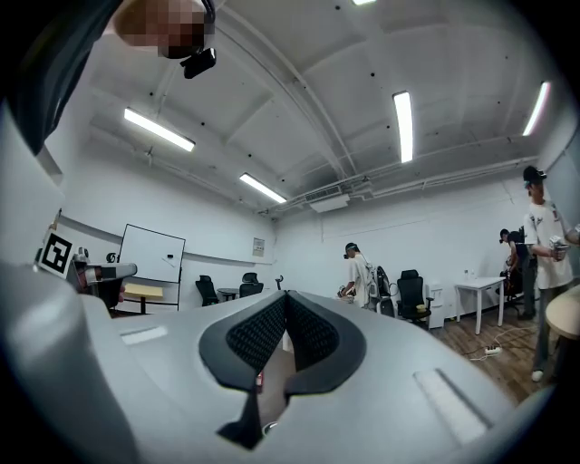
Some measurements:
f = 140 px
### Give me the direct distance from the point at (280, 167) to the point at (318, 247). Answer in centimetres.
236 cm

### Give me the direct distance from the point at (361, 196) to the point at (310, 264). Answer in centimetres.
225 cm

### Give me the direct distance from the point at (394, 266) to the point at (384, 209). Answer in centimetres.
135 cm

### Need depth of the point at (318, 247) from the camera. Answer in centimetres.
377 cm

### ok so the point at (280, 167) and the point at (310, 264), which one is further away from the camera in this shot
The point at (310, 264)

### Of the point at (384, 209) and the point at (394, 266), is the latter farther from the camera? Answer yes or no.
No

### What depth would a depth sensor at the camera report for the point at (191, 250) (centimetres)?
274 cm

